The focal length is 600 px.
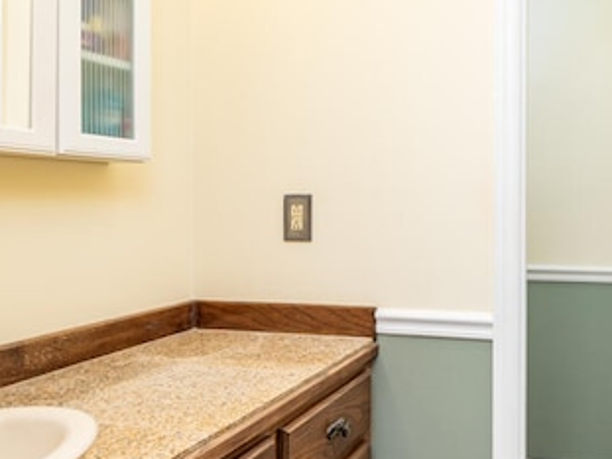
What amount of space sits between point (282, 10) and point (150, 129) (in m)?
0.48

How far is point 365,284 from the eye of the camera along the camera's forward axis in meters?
1.59

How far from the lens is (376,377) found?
1.57 metres

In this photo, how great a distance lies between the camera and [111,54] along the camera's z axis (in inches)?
54.0

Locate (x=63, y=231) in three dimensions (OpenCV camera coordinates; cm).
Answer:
(-50, 0, 141)

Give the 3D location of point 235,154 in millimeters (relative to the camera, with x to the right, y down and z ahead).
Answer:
(-185, -212, 1729)

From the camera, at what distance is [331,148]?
1609 millimetres

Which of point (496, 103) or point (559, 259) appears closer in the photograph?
point (496, 103)

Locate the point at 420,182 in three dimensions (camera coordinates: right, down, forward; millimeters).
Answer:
(297, -122, 1511)

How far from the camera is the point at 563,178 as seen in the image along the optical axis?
2468 millimetres

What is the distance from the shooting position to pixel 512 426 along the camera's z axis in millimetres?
1440

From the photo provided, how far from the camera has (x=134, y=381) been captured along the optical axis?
49.3 inches

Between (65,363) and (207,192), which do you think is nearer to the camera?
(65,363)

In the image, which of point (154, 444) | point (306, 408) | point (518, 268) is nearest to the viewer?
point (154, 444)

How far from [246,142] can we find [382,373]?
2.37 feet

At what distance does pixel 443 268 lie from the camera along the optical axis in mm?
1497

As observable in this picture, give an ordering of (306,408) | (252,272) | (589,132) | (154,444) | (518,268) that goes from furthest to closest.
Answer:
(589,132)
(252,272)
(518,268)
(306,408)
(154,444)

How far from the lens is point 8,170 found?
4.23 feet

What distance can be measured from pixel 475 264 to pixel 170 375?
2.40 ft

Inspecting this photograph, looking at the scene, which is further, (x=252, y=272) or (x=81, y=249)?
(x=252, y=272)

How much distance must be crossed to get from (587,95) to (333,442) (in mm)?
1889

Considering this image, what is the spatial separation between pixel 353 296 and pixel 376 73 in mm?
588

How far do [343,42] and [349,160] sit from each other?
314mm
